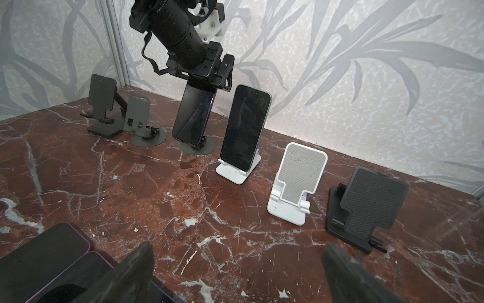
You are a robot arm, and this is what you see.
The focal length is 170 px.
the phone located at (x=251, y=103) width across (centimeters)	6.9
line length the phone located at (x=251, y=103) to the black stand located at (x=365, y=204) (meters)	0.235
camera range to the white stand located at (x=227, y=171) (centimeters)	36.1
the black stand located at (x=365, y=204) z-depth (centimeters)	25.7
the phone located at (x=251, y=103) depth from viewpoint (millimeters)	309
